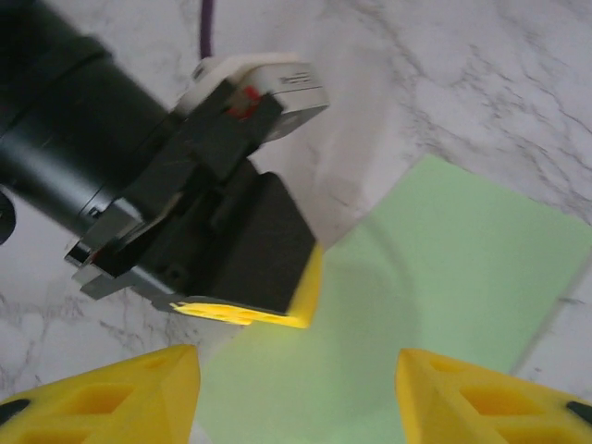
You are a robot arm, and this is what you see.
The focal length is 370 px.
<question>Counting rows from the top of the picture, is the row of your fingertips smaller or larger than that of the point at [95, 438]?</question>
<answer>The row number is smaller for the fingertips.</answer>
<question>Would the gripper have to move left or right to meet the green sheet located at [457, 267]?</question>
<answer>Going by the photo, right.</answer>
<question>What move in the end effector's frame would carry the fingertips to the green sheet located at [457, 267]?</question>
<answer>It's 8.3 cm right, 2.8 cm down and 9.4 cm forward in the gripper's frame.</answer>
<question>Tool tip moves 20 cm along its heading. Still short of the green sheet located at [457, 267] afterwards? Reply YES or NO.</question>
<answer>NO</answer>
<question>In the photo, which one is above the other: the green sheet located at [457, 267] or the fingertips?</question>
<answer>In the photo, the green sheet located at [457, 267] is above the fingertips.</answer>
